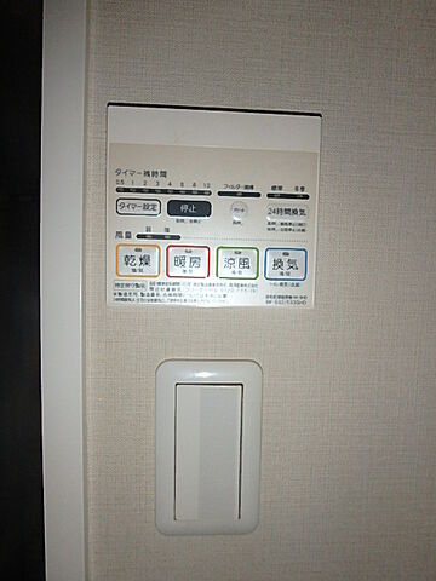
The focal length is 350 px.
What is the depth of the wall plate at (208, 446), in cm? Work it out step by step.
Opposite edges: (208, 360), (208, 534)
True size ≈ 11.3 cm
Size in the image = 534 - 360 = 174 px
Depth = focal length * true size / size in the image = 350 * 11.3 / 174 = 22.7 cm
